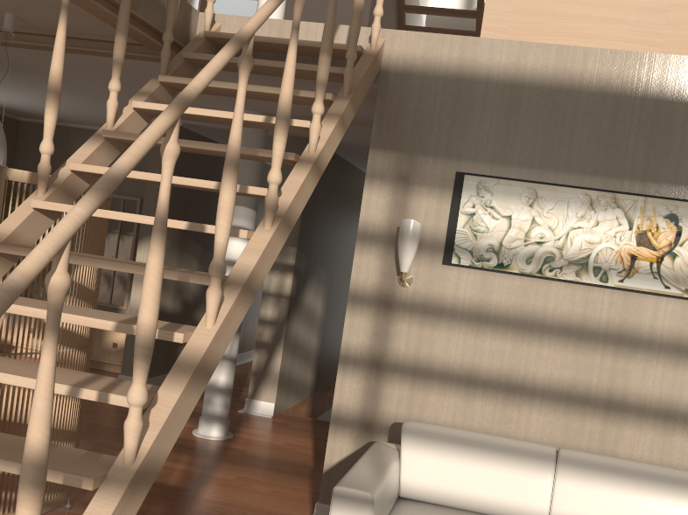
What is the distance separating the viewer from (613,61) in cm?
390

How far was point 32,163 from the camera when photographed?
27.6 feet

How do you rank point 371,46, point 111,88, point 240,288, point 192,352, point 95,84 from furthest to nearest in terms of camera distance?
point 95,84 > point 371,46 > point 111,88 > point 240,288 > point 192,352

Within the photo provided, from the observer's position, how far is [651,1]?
159 inches

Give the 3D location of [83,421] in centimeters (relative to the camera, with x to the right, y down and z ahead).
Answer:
(-189, 119, 569)

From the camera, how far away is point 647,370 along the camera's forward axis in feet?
12.5

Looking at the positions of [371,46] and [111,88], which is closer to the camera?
[111,88]

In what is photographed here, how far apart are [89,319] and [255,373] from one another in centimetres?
432

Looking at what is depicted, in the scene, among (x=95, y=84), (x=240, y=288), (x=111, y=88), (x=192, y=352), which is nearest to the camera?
(x=192, y=352)

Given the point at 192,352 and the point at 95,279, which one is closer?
the point at 192,352

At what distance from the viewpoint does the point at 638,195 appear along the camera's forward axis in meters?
3.84

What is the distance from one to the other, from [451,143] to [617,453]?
180 cm

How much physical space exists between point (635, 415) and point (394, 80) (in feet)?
7.01

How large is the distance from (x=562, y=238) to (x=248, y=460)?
2.65 metres

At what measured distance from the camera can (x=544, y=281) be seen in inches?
155

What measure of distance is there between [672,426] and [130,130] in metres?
2.98

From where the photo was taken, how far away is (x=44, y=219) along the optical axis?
3055mm

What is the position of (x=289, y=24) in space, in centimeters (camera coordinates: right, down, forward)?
(-30, -127, 429)

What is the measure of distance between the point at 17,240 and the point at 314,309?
4.68 m

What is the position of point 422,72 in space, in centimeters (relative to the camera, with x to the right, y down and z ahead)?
(41, -98, 412)

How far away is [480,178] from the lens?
13.2 feet

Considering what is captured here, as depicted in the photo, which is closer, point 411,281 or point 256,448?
point 411,281

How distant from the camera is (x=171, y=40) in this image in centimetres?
387
